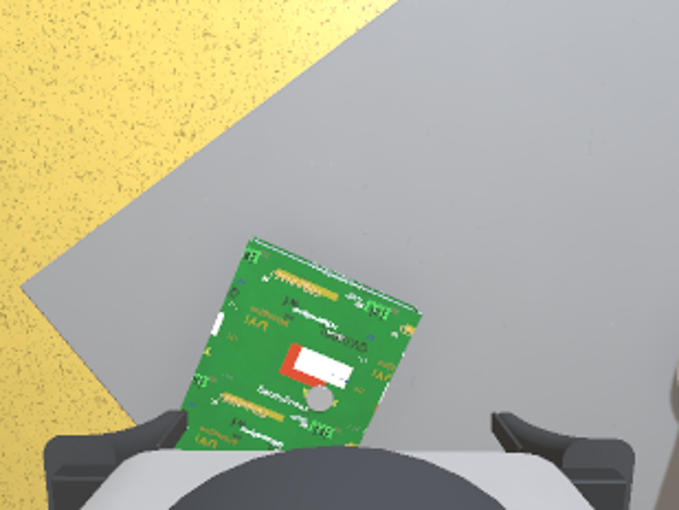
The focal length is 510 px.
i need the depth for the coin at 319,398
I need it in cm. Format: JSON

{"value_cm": 35.3}

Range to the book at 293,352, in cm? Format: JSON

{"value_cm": 35.2}

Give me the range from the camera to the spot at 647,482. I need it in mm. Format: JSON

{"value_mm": 390}

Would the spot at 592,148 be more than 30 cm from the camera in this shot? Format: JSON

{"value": true}

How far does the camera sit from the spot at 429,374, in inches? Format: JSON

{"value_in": 14.9}

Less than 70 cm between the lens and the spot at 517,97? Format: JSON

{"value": true}

